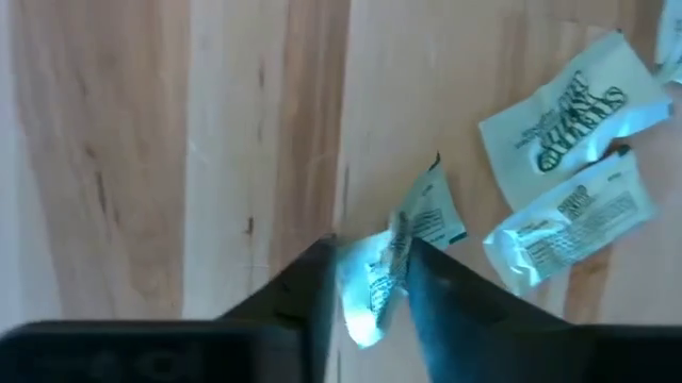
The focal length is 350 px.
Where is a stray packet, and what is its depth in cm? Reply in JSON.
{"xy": [595, 206], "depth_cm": 11.7}
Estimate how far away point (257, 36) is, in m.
0.097
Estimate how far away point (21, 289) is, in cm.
9.9
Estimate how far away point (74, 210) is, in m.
0.097
